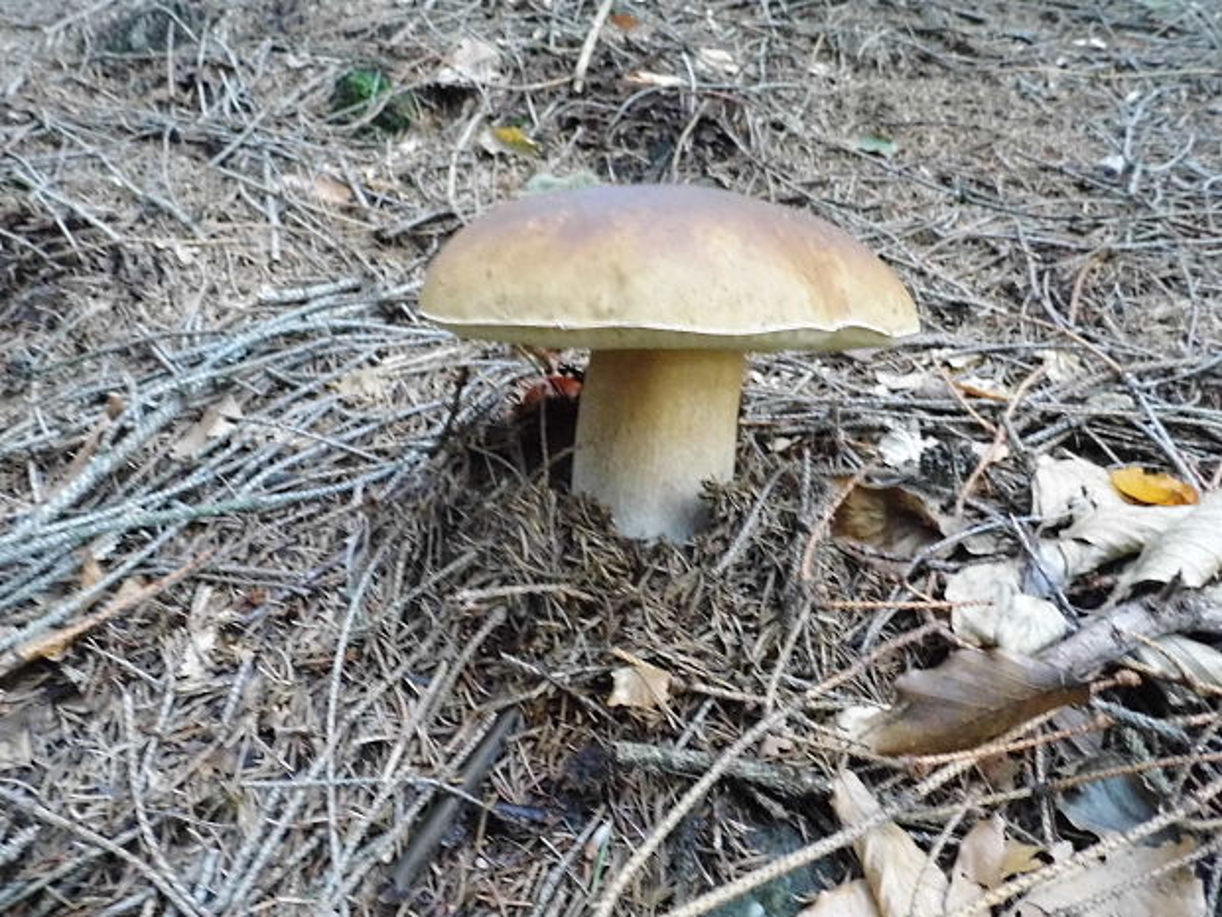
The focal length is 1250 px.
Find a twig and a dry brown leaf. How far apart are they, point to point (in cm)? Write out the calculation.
Twig: at (734, 770), depth ≈ 31.7 cm
Dry brown leaf: at (968, 703), depth ≈ 32.6 cm
Gap across the image ≈ 6.4 cm
Depth gap = 32.6 − 31.7 = 0.9 cm
Total distance = √(gap across the image² + depth gap²) = √(6.4² + 0.9²) = 6.5 cm
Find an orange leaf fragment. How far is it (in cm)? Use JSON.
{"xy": [1154, 488], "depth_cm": 41.7}
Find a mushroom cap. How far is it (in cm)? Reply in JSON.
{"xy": [665, 277], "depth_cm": 30.4}
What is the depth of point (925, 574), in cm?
38.3
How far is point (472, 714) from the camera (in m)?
0.339
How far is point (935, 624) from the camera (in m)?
0.356
